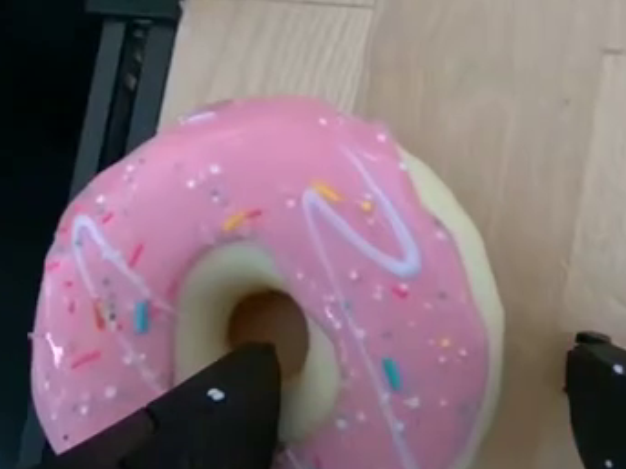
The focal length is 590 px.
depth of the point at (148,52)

about 12.8cm

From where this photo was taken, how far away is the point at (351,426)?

about 9.2cm

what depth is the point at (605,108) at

about 9.9cm

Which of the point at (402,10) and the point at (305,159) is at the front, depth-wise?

the point at (305,159)

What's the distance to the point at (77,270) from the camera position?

about 10.3cm

